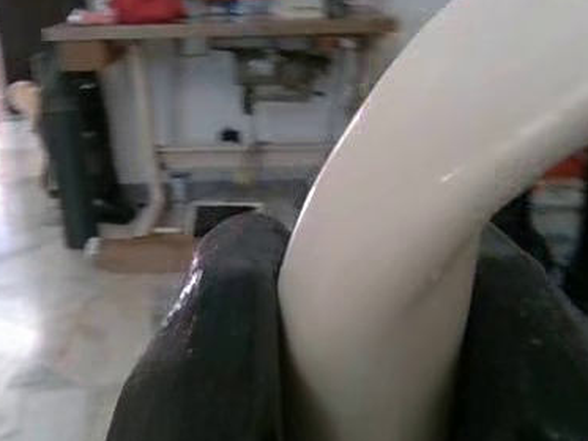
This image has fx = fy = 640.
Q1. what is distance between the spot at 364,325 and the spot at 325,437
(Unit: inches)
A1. 0.6 in.

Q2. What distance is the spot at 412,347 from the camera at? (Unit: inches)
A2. 2.6 in.

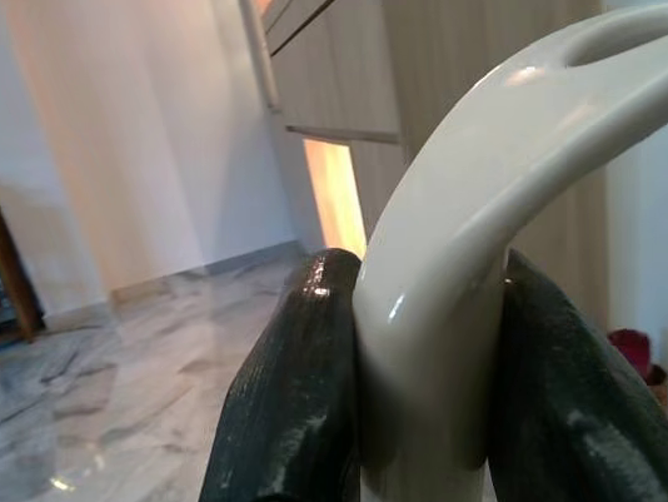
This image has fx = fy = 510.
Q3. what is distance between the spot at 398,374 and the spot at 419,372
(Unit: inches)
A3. 0.1 in.

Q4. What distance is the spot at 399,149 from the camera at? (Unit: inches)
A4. 39.6 in.

